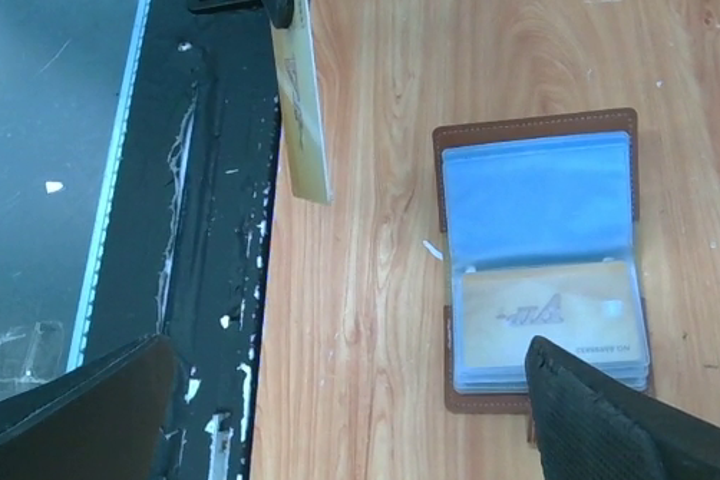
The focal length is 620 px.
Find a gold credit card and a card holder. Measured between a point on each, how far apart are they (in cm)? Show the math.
Gold credit card: pixel (567, 304), depth ≈ 31.6 cm
Card holder: pixel (538, 174), depth ≈ 31.9 cm
Difference in the image plane ≈ 6.9 cm
Depth difference = 31.9 - 31.6 = 0.3 cm
Distance = √(difference in the image plane² + depth difference²) = √(6.9² + 0.3²) = 6.9 cm
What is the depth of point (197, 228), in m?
0.406
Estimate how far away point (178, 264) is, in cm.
40.0
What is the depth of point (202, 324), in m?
0.382
